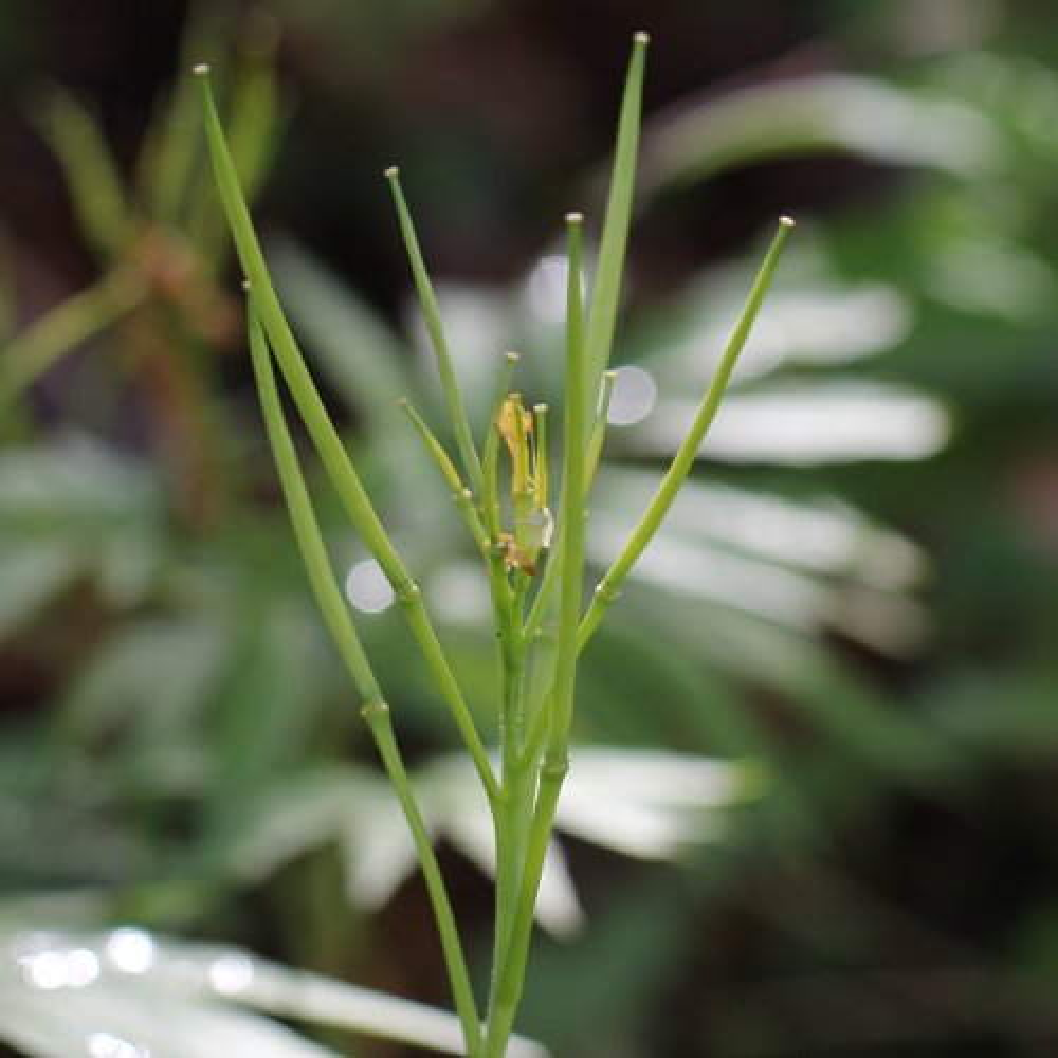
Input: i need the depth for the out-of-focus leaf at column 464, row 819
Output: About 28.2 cm.
Input: closest to cam between the pale green stem segment at column 329, row 434 and pixel column 15, row 841?
Output: The pale green stem segment at column 329, row 434.
Input: Range to pixel column 652, row 690?
Output: About 32.8 cm.
Input: If I'm looking through this camera, how far away is pixel column 269, row 832?
Output: About 28.8 cm.
Input: Does the gap between the lens and pixel column 189, row 388 exceed 10 cm? Reply YES or NO.
Output: YES.
Input: How far does the out-of-focus leaf at column 464, row 819 sit from the pale green stem segment at column 329, row 434?
Output: About 10.7 cm.
Input: Length of the straight line joining pixel column 652, row 690 and pixel column 269, row 832?
Output: About 6.0 cm.
